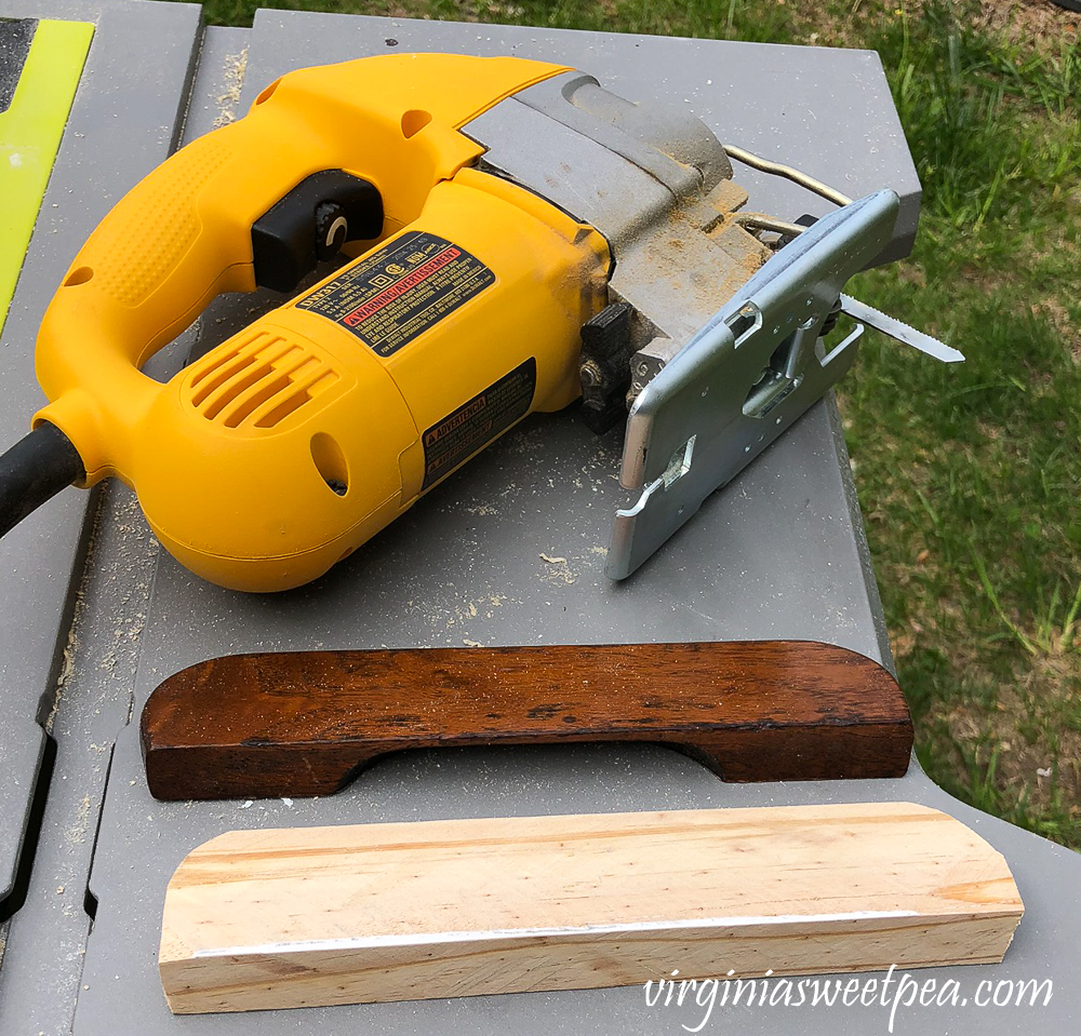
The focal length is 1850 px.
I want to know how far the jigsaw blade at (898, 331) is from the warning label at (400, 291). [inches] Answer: 7.1 in
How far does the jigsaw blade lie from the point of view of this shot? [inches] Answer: 25.8 in
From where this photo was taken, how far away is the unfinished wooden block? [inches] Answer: 21.3 in
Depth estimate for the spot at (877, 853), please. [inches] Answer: 22.1 in
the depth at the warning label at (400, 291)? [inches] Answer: 23.5 in
